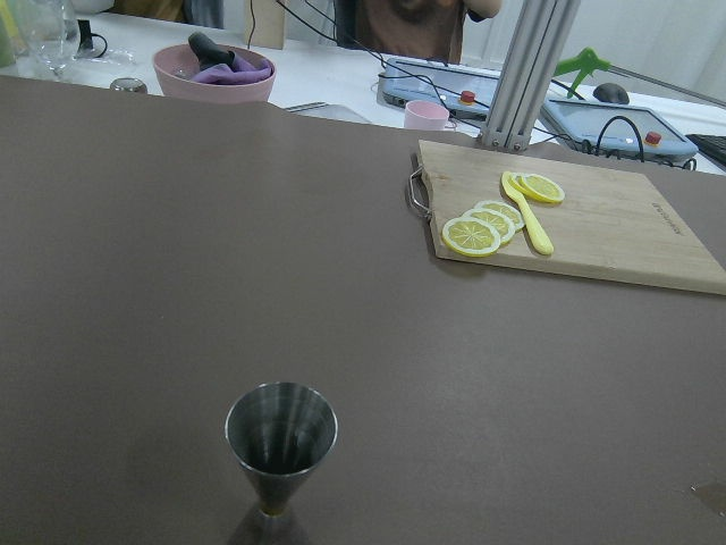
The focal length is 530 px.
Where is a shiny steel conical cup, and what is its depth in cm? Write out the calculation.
Pixel: (280, 430)
Opposite edges: (240, 464), (335, 417)
Size in pixels = √((335 − 240)² + (464 − 417)²) = 106 px
True size ≈ 5.1 cm
Distance = focal length × true size / size in pixels = 530 × 5.1 / 106 = 25.5 cm
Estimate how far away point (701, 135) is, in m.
1.202
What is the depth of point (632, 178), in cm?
72.7
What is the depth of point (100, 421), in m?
0.340
